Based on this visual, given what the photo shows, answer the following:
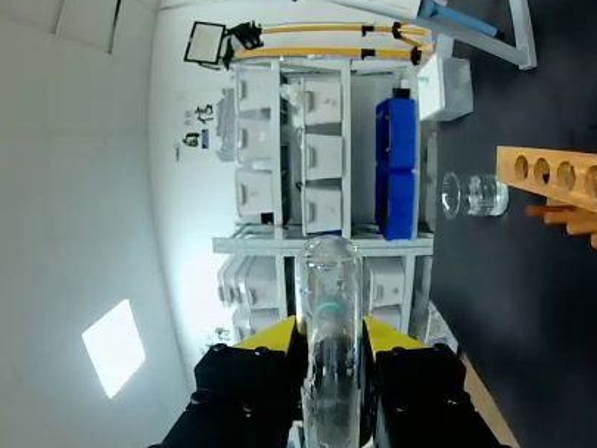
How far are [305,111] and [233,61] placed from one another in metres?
0.548

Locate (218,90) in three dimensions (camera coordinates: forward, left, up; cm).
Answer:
(230.2, 66.6, 106.4)

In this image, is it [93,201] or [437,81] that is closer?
[437,81]

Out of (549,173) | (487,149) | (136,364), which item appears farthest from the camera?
(136,364)

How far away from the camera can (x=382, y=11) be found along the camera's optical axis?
0.224m

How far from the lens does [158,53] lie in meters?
2.283

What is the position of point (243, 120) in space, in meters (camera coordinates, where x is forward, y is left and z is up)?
(1.842, 0.349, 0.639)

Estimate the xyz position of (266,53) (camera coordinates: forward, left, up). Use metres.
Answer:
(1.581, 0.206, 0.963)

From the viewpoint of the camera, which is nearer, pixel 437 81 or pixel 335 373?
pixel 335 373

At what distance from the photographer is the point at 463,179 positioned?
1.214 ft

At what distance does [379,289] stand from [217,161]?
62.55 inches

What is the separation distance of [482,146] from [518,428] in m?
0.438

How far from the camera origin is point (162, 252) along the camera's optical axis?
2.719 metres

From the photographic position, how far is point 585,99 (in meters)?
0.177

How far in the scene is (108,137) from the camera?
6.424ft

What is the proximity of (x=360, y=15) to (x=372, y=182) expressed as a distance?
1.345 meters

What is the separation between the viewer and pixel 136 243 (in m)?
2.395

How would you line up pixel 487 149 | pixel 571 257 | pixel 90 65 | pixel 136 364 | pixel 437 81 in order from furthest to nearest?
1. pixel 136 364
2. pixel 90 65
3. pixel 437 81
4. pixel 487 149
5. pixel 571 257

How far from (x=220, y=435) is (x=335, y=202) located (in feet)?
5.860

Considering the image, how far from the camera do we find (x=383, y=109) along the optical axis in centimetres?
193.3

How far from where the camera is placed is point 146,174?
251.6 centimetres

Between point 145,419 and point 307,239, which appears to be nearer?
point 307,239

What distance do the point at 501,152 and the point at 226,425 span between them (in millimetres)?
289
